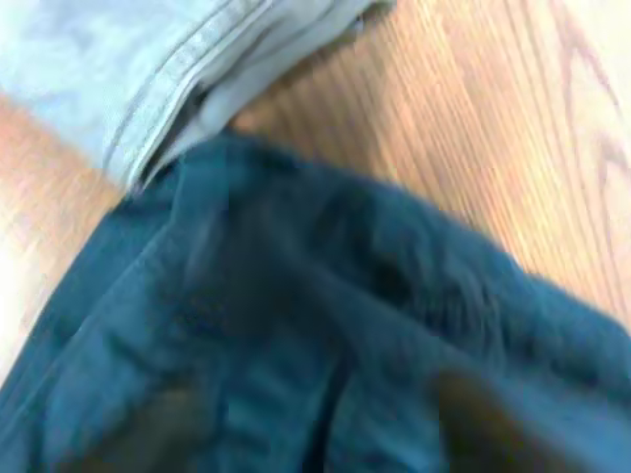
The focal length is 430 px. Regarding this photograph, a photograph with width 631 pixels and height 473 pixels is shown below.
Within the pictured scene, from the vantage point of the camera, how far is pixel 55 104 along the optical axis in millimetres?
117

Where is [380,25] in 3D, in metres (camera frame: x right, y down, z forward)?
(0.032, -0.104, 0.209)

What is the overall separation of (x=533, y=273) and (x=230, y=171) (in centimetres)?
20.0

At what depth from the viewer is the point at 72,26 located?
0.368 feet

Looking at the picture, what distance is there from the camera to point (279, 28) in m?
0.138

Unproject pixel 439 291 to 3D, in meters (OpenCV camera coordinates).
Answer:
(0.064, 0.028, 0.219)

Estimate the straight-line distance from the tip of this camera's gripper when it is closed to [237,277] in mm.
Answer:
81

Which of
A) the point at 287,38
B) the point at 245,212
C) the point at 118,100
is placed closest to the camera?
the point at 118,100

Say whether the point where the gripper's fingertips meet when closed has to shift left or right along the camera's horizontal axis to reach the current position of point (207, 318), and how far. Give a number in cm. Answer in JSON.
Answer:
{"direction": "left", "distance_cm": 4.0}

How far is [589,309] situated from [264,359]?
0.775ft

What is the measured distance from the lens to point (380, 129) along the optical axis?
209 millimetres

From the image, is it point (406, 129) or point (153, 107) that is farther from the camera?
point (406, 129)

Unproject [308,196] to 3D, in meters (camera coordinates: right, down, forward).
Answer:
(-0.003, -0.017, 0.184)

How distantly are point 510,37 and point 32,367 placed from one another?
291 mm

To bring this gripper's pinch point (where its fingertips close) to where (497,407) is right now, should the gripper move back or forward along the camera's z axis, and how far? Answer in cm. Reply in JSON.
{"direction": "back", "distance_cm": 1.9}

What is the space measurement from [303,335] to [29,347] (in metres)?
0.099

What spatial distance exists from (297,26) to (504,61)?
165 millimetres

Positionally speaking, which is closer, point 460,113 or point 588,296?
point 460,113

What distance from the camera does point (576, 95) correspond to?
0.286 metres

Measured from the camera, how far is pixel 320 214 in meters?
0.188

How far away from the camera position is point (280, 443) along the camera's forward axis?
177mm

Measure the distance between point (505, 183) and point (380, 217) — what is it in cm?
9.8

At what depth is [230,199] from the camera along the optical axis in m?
0.166

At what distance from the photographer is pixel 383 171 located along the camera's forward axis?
20.9 cm

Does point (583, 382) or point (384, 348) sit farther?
point (583, 382)

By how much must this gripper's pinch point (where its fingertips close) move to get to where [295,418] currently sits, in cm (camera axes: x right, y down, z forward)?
(-0.8, 4.3, 8.5)

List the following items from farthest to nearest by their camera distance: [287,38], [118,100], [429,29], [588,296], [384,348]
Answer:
[588,296] → [429,29] → [384,348] → [287,38] → [118,100]
